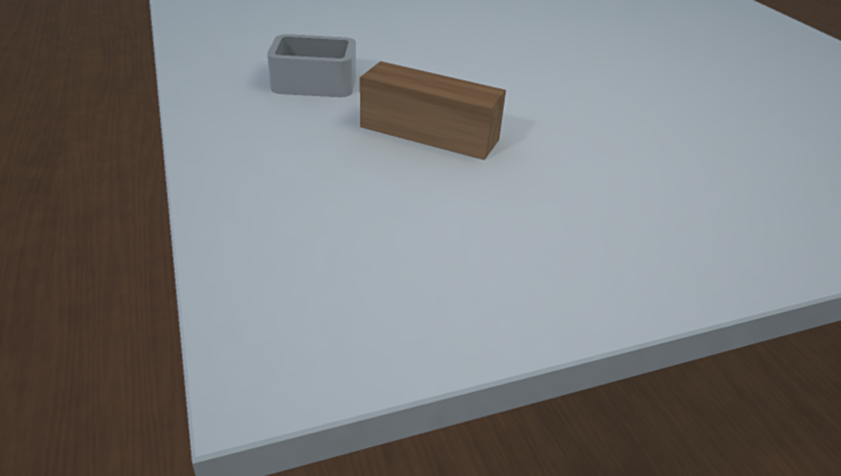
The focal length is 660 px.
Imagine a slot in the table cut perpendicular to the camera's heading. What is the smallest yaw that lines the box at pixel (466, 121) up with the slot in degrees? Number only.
24
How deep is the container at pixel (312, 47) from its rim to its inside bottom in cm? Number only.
3.0
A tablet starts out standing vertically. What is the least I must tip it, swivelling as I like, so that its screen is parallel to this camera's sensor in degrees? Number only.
38
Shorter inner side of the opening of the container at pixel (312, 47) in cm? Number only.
4.7
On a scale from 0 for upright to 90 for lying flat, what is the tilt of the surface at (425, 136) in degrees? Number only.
0
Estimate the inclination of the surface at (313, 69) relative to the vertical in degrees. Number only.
0
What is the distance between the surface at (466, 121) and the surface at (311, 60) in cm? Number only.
17.2
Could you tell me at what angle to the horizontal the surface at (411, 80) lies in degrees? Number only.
0
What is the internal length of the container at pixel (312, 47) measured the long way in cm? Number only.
6.6
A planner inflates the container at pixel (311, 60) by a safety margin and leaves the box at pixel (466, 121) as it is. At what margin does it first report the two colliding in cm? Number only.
4.1
